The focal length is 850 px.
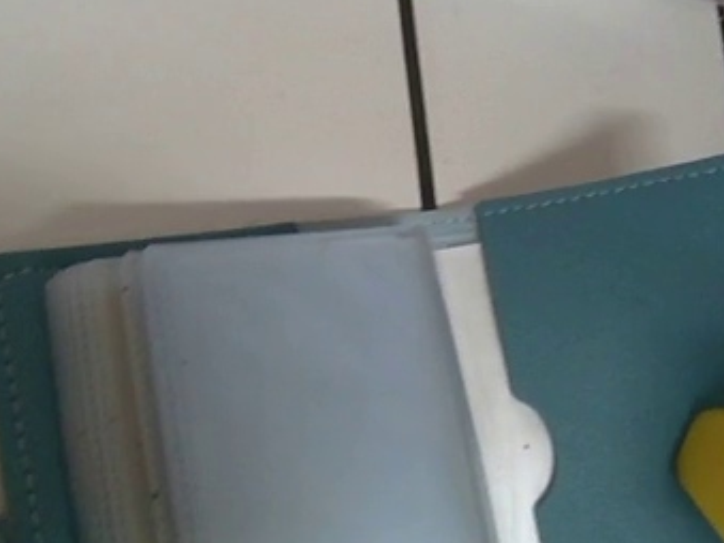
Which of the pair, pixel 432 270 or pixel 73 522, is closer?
pixel 73 522

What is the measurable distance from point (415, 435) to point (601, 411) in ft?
0.142

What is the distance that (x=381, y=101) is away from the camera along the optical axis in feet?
0.580

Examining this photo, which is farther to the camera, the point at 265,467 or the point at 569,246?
the point at 569,246

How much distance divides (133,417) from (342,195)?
0.062 m

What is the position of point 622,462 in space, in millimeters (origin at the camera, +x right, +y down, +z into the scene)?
(53, 39, 172)

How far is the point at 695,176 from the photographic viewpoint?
171mm

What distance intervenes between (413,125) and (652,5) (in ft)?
0.274

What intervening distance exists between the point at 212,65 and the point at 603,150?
0.096 metres

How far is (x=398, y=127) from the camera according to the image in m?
0.178

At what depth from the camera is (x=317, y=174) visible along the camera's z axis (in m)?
0.167

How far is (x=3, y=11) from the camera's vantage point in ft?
0.474

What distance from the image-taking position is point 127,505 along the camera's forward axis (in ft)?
0.429

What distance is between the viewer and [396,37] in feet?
0.595

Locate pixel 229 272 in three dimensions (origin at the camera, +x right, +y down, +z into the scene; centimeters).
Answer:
(-2.2, 0.0, 14.3)

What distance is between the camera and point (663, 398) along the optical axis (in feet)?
0.564

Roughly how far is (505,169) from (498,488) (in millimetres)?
69

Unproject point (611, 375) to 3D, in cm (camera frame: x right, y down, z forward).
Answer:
(5.1, 2.1, 17.3)

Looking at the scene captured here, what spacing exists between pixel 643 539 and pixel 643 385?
31 mm

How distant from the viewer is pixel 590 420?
0.173 meters

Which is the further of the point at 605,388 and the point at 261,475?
the point at 605,388
